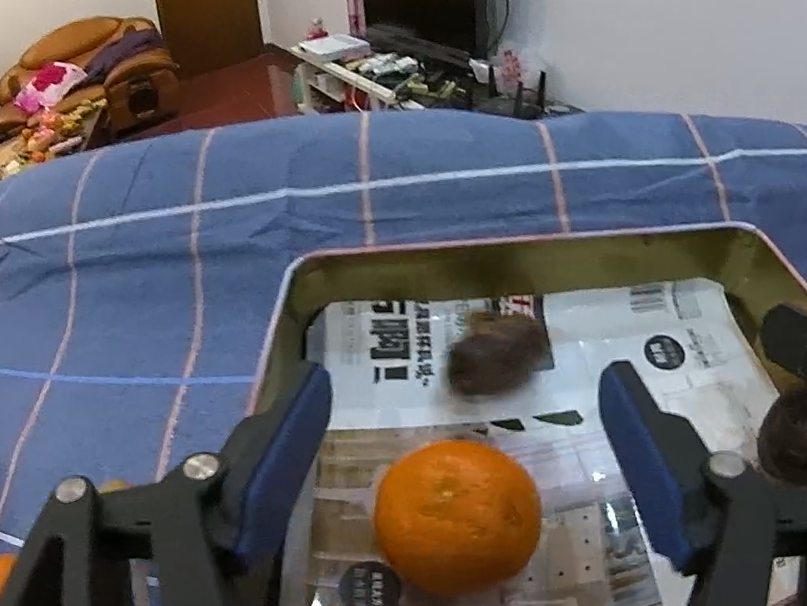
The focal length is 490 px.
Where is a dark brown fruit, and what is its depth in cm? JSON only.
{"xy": [497, 354], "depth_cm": 16.8}
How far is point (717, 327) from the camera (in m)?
0.200
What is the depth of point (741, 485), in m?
0.065
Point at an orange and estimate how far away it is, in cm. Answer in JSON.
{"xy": [458, 516], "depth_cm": 10.8}
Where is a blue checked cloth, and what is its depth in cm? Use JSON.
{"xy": [122, 274], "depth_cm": 20.9}
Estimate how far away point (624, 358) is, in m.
0.191
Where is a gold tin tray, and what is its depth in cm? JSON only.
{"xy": [525, 250], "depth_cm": 18.9}
